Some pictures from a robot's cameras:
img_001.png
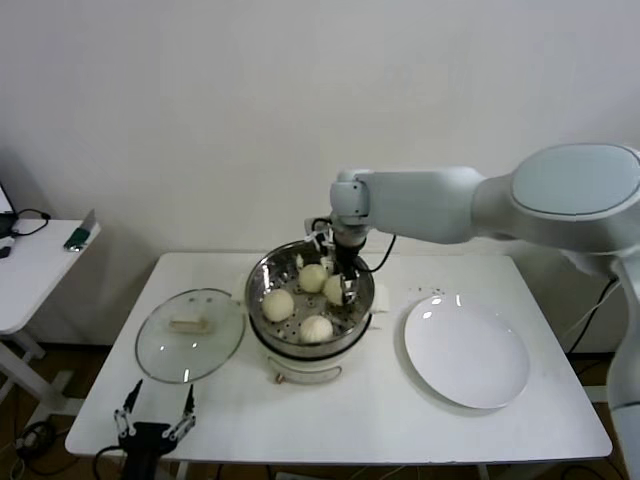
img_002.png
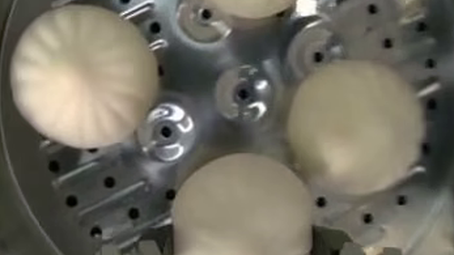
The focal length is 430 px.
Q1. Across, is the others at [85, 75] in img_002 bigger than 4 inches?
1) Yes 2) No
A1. 2

